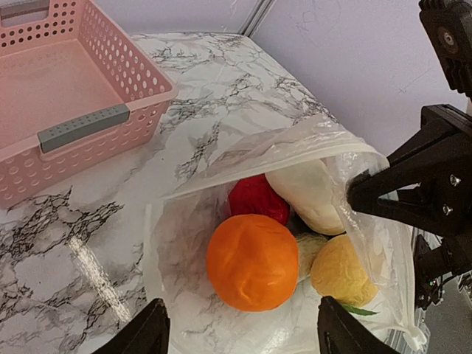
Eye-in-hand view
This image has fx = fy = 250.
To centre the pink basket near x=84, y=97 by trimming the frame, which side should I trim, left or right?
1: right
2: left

1

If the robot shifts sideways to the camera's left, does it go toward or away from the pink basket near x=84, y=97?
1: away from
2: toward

2

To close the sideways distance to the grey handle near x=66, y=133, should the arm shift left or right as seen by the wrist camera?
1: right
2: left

2

